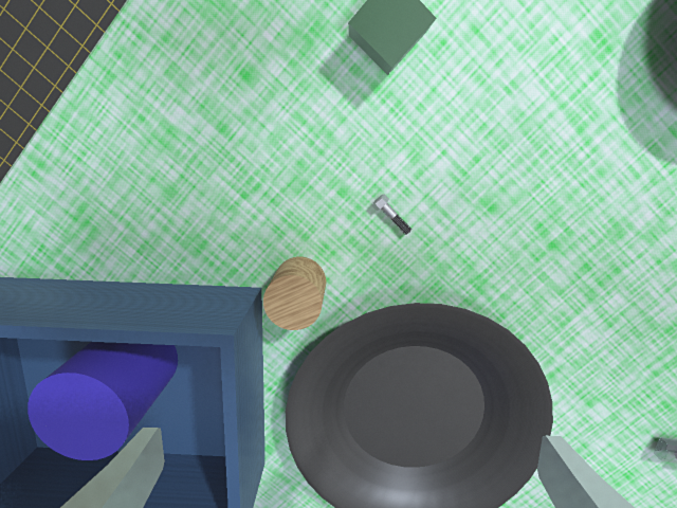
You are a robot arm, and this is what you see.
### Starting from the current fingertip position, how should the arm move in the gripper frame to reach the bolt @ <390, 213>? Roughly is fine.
right: 22 mm, up: 44 mm, forward: 121 mm

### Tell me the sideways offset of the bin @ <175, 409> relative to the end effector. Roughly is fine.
left: 105 mm

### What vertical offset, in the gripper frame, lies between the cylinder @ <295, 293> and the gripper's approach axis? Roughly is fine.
up: 9 mm

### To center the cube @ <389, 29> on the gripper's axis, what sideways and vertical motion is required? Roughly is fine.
right: 17 mm, up: 126 mm

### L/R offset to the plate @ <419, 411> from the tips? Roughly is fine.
right: 43 mm

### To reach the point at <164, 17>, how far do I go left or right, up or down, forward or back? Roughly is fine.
left: 89 mm, up: 137 mm, forward: 129 mm

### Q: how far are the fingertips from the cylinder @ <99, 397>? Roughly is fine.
135 mm

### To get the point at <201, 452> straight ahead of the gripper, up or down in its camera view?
down

